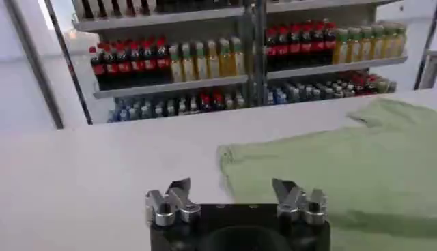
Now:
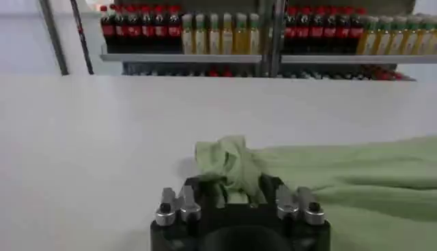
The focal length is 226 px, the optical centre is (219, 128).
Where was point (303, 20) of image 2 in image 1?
[281, 39]
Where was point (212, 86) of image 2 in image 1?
[217, 122]
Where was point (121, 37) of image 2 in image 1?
[112, 74]
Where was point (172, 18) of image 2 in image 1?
[159, 50]
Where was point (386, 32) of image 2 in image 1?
[355, 41]
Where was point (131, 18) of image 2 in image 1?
[120, 55]
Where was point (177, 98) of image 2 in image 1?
[189, 139]
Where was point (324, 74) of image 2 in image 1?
[307, 84]
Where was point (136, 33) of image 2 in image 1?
[126, 69]
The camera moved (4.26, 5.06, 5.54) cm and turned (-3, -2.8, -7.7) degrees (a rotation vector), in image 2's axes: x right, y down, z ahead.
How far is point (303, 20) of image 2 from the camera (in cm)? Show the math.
Match in image 1: (281, 39)
Lens distortion: small
Without the rotation = (281, 39) rotated by (3, 2.8, 7.7) degrees = (307, 34)
Shift in y = 34 - 20 = 14 px
Pixels from centre = 34 - 128 = -94 px
Depth = (focal length * move down - pixels from centre * move ahead) / shift = (226 * 5.06 - (-94) * 5.54) / 14 = (1143.56 - (-520.76)) / 14 = 1664.32 / 14 = 118.9 cm
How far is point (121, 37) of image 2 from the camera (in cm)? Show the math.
Match in image 1: (112, 74)
Lens distortion: small
Without the rotation = (112, 74) rotated by (3, 2.8, 7.7) degrees = (133, 49)
Shift in x = 133 - 121 = 12 px
Pixels from centre = 133 - 219 = -86 px
Depth = (focal length * move right - pixels from centre * move ahead) / shift = (226 * 4.26 - (-86) * 5.54) / 12 = (962.76 - (-476.44)) / 12 = 1439.2 / 12 = 119.9 cm
